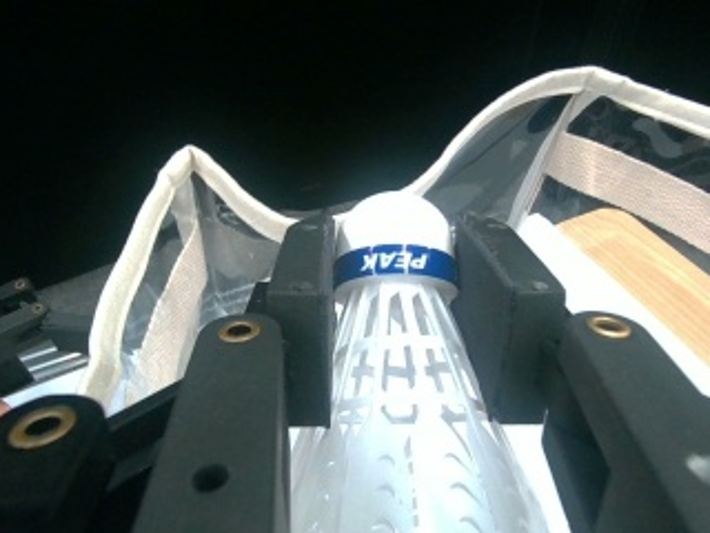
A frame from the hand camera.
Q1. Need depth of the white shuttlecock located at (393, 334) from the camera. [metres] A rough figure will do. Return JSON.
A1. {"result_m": 0.09}

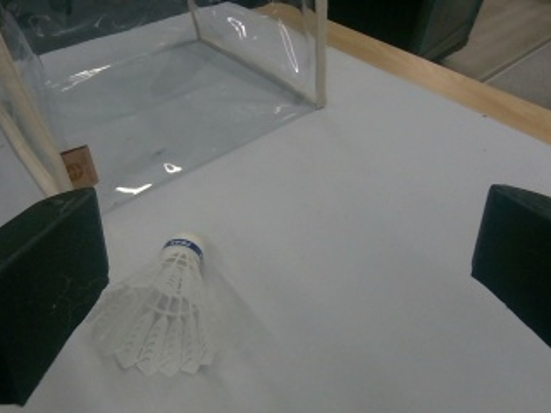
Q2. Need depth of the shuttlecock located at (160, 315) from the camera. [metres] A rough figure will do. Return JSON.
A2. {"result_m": 0.21}

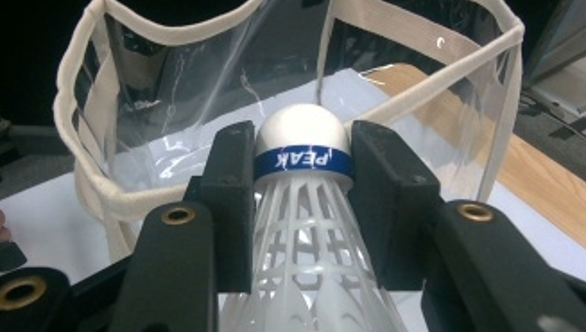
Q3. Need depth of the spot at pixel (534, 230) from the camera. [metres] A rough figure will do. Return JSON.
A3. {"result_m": 0.37}

